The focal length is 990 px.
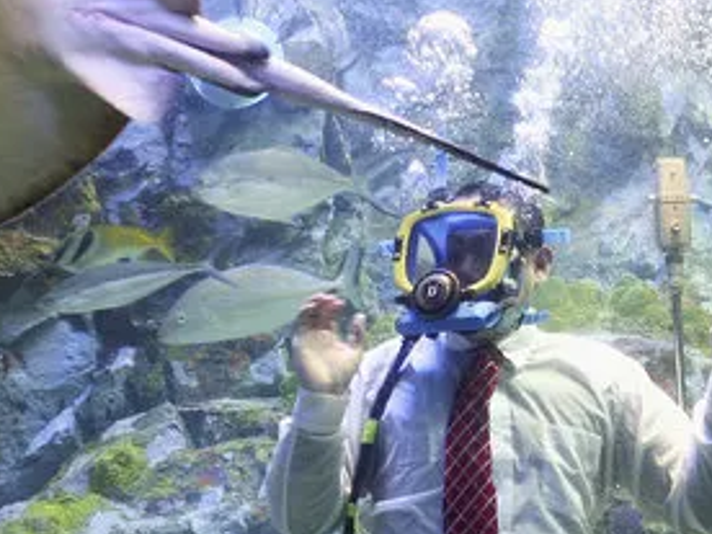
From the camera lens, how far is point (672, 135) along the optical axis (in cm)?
1040

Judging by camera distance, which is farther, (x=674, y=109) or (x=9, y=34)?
(x=674, y=109)

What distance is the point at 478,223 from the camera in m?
3.00

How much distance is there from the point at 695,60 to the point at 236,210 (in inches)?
287

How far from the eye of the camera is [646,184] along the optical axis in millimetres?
10239

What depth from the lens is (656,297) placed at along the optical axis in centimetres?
754

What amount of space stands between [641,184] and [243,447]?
18.8ft

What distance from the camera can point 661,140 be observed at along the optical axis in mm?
10415

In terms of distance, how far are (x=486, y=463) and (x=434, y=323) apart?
43cm

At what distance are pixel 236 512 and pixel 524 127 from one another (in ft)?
21.4

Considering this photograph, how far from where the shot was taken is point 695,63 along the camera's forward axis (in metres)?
11.2

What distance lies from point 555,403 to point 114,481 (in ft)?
13.2

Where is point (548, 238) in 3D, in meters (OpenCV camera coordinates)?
(0.61, -0.09, 3.16)

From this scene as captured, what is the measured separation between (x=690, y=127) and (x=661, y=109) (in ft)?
1.42

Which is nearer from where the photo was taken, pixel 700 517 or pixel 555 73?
pixel 700 517

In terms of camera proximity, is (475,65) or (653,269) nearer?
(653,269)

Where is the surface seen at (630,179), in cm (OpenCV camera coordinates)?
(287, -91, 1036)

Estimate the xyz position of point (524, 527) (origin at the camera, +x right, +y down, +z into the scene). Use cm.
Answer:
(48, 74, 280)

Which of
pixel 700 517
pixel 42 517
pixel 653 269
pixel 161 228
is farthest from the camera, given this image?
pixel 653 269

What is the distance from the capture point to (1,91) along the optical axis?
66.2 inches

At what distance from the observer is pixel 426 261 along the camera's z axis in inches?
120

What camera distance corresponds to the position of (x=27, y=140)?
1.69m

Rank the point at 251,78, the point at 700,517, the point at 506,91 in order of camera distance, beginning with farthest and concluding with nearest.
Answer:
1. the point at 506,91
2. the point at 700,517
3. the point at 251,78
